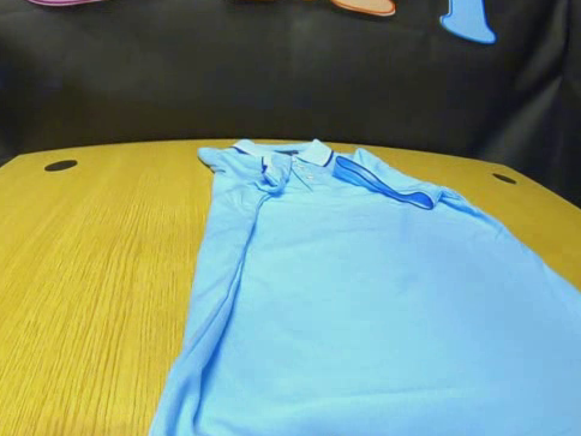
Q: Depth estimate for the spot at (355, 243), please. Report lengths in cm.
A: Its depth is about 34.5 centimetres.
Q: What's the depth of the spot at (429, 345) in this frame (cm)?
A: Depth: 22.5 centimetres.
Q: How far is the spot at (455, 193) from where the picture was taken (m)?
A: The camera is 0.474 metres from the spot at (455, 193).
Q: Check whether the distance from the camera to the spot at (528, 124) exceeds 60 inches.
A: no
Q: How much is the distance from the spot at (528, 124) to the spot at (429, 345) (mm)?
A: I get 816 millimetres.
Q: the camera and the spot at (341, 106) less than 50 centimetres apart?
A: no
